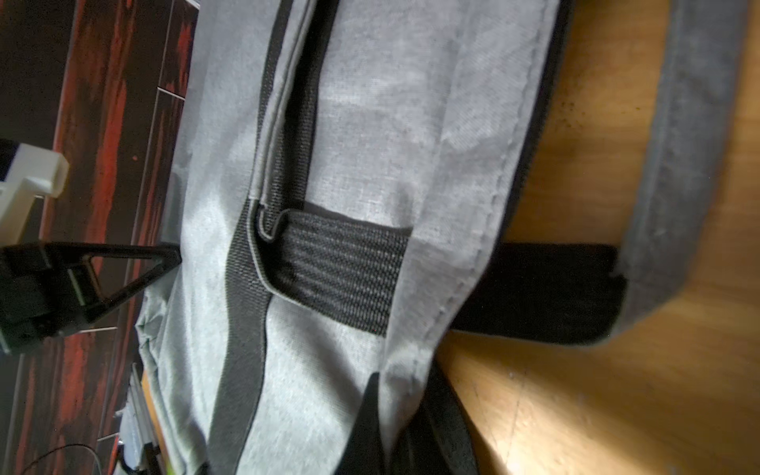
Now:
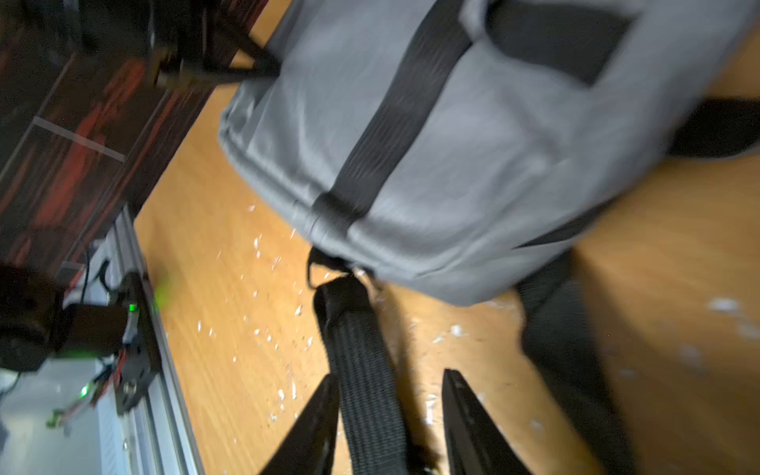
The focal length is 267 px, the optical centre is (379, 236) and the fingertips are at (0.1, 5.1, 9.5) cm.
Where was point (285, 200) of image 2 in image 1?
[178, 461]
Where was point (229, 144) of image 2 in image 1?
[149, 360]
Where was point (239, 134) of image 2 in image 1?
[154, 349]
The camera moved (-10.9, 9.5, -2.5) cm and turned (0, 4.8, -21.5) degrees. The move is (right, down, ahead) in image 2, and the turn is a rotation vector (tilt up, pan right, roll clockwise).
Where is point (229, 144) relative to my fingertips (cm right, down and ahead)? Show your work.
Match in image 1: (149, 360)
Lens distortion: small
With the camera's turn undone = (149, 360) rotated by (0, -4.8, 21.5) degrees = (74, 265)
Disparity in x = 74 − 229 = -155 px
Pixels from centre = 74 − 379 = -305 px
Depth = (focal length × move right − pixels from centre × move ahead) ÷ disparity = (267 × (-10.9) − (-305) × (-2.5)) ÷ (-155) = (-2910.3 − 762.5) ÷ (-155) = -3672.8 ÷ (-155) = 23.7 cm
Right of the camera ≈ -13.3 cm
Down from the camera ≈ -7.6 cm
Offset = (right, down, depth) − fingertips = (-13.3, -7.6, 23.7) − (0.1, 5.1, 9.5) = (-13.4, -12.7, 14.2) cm
Would closing now pinch that exact spot? no
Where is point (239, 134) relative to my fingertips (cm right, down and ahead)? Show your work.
Match in image 1: (154, 349)
Lens distortion: small
With the camera's turn undone = (154, 349) rotated by (0, -4.8, 21.5) degrees = (84, 256)
Disparity in x = 84 − 239 = -155 px
Pixels from centre = 84 − 379 = -295 px
Depth = (focal length × move right − pixels from centre × move ahead) ÷ disparity = (267 × (-10.9) − (-295) × (-2.5)) ÷ (-155) = (-2910.3 − 737.5) ÷ (-155) = -3647.8 ÷ (-155) = 23.5 cm
Right of the camera ≈ -12.4 cm
Down from the camera ≈ -8.4 cm
Offset = (right, down, depth) − fingertips = (-12.4, -8.4, 23.5) − (0.1, 5.1, 9.5) = (-12.5, -13.5, 14.0) cm
Would closing now pinch that exact spot? no
